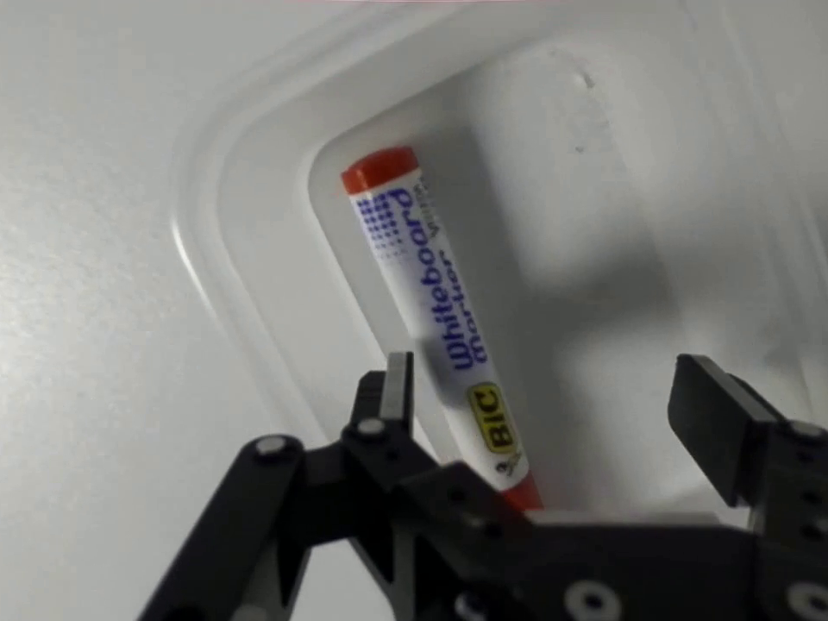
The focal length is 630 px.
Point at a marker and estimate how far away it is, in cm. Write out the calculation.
Location: (384, 178)
Endpoints: (418, 345), (478, 322)
Span in pixels = √((478 - 418)² + (345 - 322)²) = 64 px
Physical span ≈ 1.7 cm
Depth = focal length × physical span / span in pixels = 630 × 1.7 / 64 = 16.7 cm
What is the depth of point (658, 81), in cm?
16.4
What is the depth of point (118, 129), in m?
0.167
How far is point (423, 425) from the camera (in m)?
0.192
